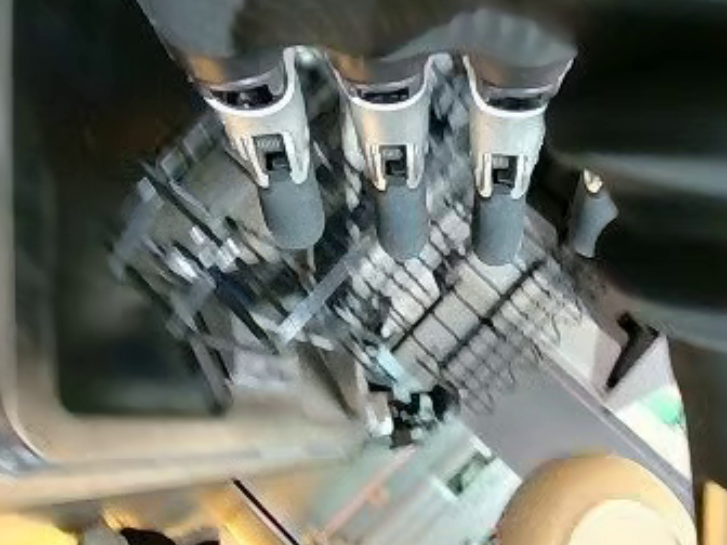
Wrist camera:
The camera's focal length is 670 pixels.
1. Pick the nearer of the spot at pixel (719, 459) and the spot at pixel (680, 195).
The spot at pixel (680, 195).
2. Could you estimate how far the spot at pixel (721, 373) is from the camera?
7.9cm.
3. I'm trying to tell which is farther from the camera, the spot at pixel (481, 124) or the spot at pixel (481, 210).
The spot at pixel (481, 210).
4. Tell me the distance from the viewpoint to the spot at pixel (159, 11).
9.5cm.
5. Not the pixel distance, the real one: how far is the spot at pixel (600, 107) from the spot at pixel (159, 11)?
5.7cm.
6. Give me the range from the camera to the spot at pixel (600, 107).
6.7cm.
